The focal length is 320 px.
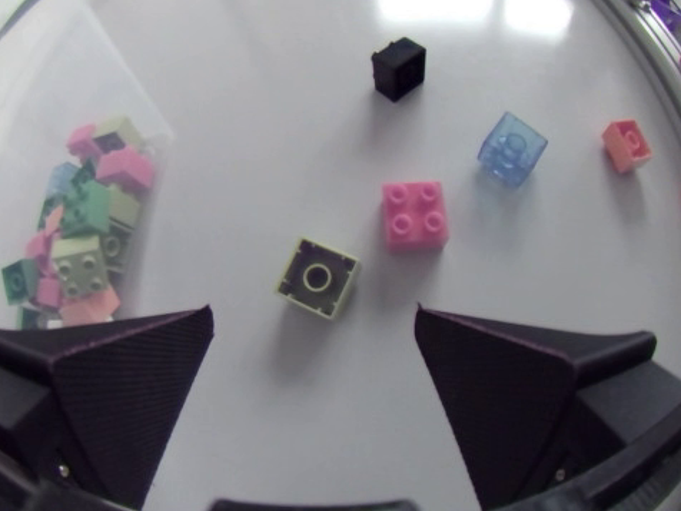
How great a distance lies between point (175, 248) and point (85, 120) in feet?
0.33

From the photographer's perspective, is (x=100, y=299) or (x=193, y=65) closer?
(x=100, y=299)

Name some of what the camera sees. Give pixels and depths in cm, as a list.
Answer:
- yellow brick (315, 275): 15.7 cm

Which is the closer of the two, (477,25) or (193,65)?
(477,25)

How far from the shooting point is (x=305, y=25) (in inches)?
9.04

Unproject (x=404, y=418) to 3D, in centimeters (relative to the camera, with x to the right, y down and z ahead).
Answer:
(3.4, 8.5, 15.2)

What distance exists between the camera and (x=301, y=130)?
0.657 feet

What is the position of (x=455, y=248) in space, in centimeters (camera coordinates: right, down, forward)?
(6.3, -0.3, 17.0)

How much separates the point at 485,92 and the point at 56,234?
27.6cm

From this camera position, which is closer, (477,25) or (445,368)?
(445,368)

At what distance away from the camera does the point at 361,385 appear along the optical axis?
0.523 feet

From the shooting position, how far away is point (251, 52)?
22.8cm

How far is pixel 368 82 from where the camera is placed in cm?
20.4

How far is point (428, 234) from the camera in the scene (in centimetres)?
15.4

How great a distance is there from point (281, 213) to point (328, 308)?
67 millimetres

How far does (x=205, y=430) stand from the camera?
0.16 meters

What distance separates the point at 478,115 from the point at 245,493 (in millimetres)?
278

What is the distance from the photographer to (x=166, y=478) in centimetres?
15.4
